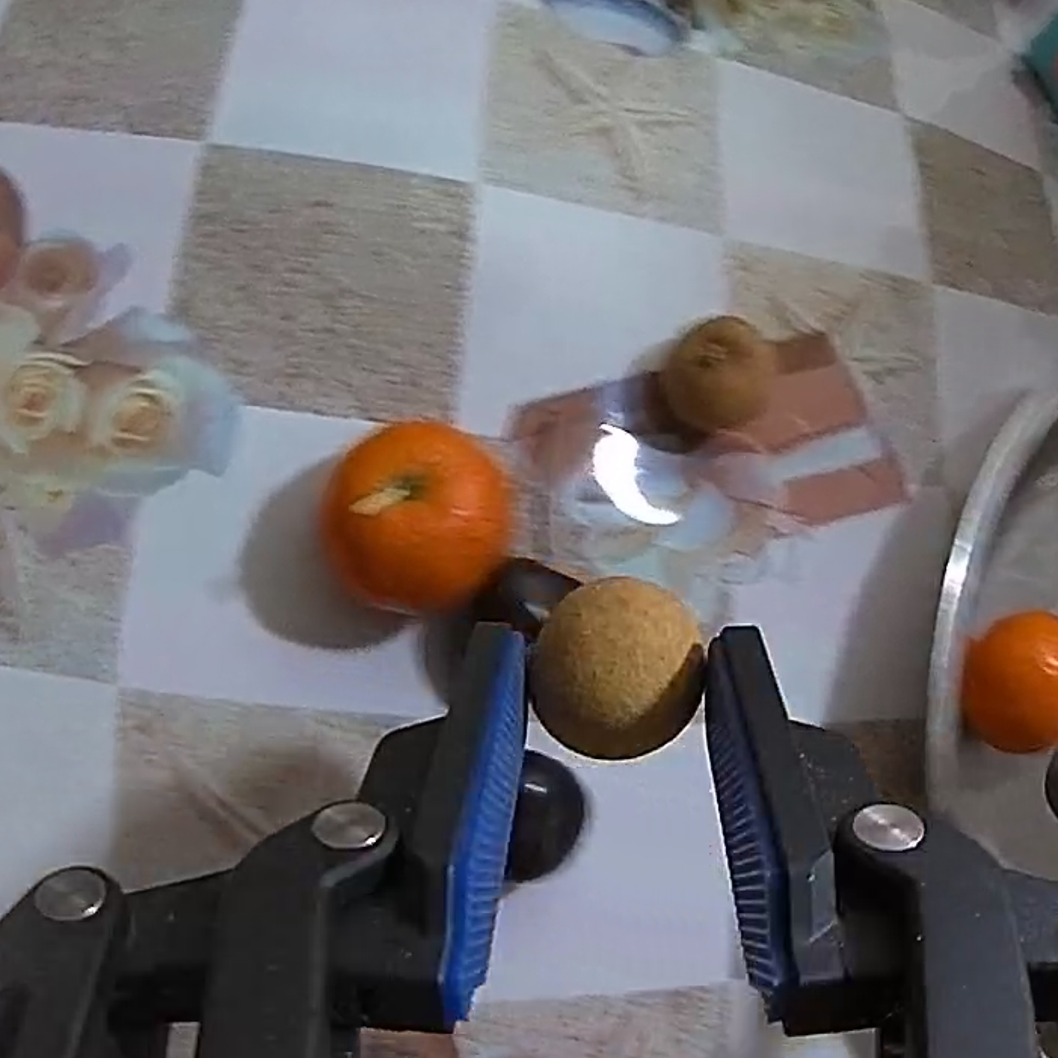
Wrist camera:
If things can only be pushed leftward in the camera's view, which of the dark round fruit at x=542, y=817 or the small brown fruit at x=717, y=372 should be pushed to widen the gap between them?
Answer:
the dark round fruit
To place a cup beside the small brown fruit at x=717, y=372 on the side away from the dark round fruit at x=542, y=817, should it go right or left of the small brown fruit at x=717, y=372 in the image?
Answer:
right
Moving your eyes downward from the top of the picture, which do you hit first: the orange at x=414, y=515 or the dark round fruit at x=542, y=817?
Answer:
the orange
